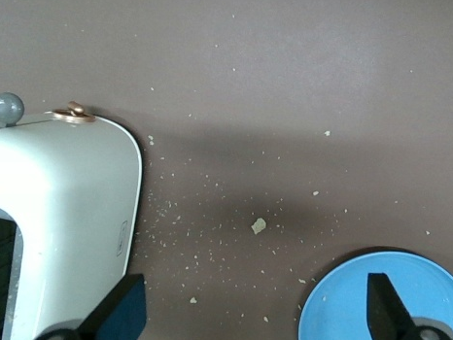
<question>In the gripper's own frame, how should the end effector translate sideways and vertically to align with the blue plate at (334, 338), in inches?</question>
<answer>Move the gripper 3 in right and 8 in down.</answer>
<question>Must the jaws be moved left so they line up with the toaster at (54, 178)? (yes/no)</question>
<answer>yes</answer>
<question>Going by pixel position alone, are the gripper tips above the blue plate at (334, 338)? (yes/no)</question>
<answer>Yes.</answer>
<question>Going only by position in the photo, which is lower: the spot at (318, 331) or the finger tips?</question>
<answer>In the photo, the spot at (318, 331) appears lower than the finger tips.</answer>
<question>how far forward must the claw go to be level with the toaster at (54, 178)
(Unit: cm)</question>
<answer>Roughly 11 cm ahead of the tips.</answer>
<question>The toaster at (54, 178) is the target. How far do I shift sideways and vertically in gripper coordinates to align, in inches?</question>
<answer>In the end effector's frame, pointing the fingers straight at the toaster at (54, 178) calls for a shift of 6 in left and 1 in up.</answer>
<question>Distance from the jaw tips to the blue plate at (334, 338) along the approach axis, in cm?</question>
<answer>It's 26 cm.</answer>
